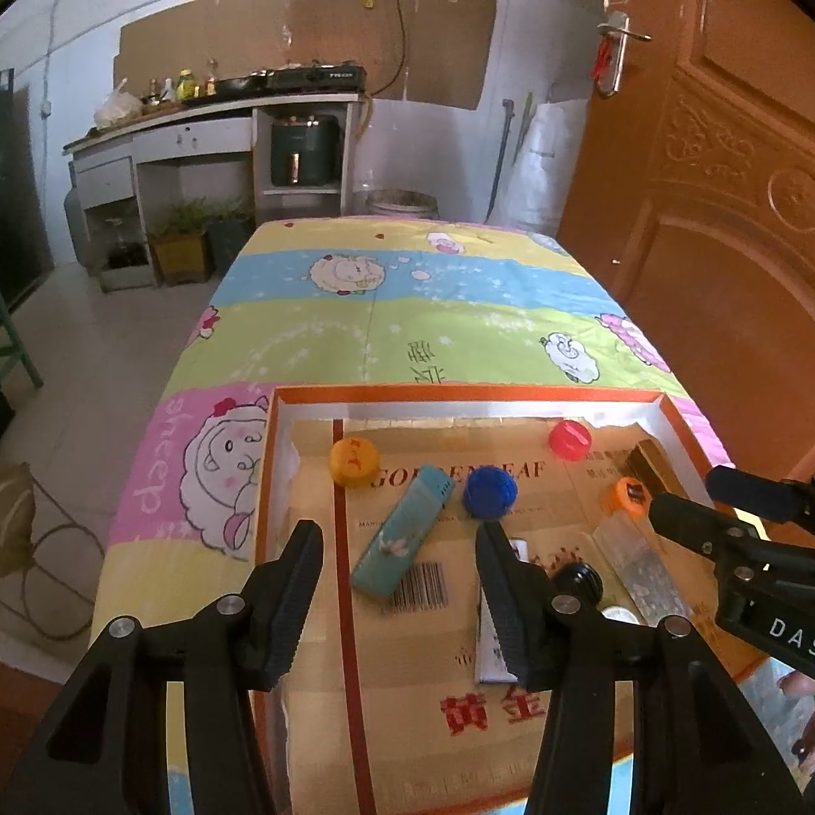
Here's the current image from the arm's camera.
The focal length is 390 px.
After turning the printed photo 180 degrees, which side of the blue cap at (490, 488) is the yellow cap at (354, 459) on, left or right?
right
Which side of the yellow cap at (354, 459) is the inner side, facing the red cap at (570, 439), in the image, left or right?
right
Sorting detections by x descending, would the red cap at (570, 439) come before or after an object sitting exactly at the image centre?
before
